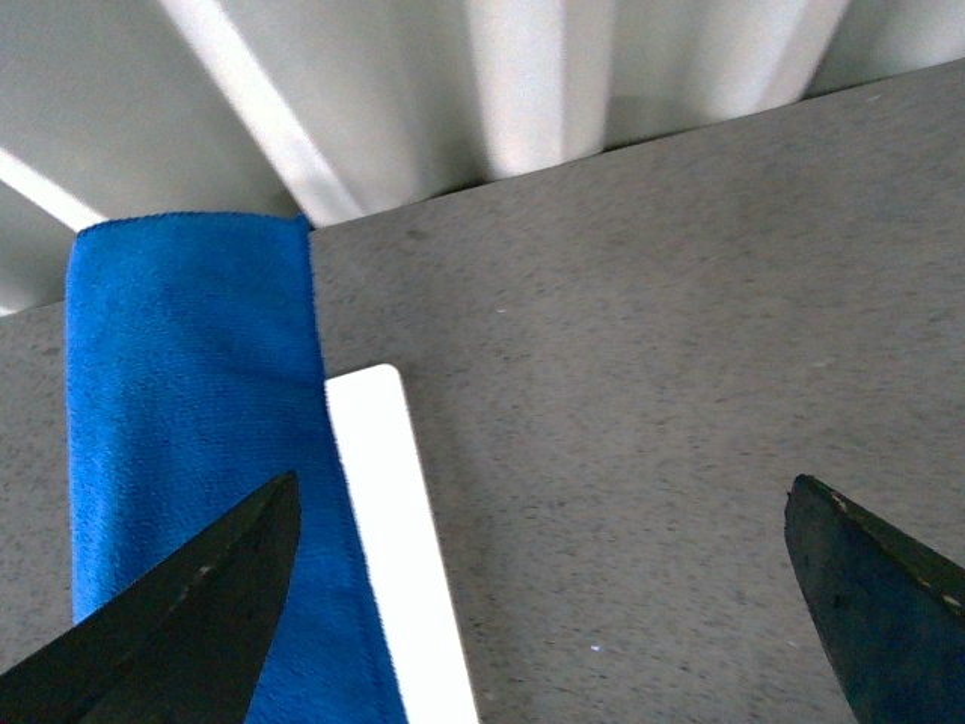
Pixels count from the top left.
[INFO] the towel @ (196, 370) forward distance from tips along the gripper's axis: 13.1 cm
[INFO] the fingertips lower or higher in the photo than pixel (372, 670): Higher
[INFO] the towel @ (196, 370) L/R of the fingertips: Left
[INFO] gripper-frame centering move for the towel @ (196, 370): 12.3 cm left / 5.1 cm down
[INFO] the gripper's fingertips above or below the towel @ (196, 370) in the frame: Below
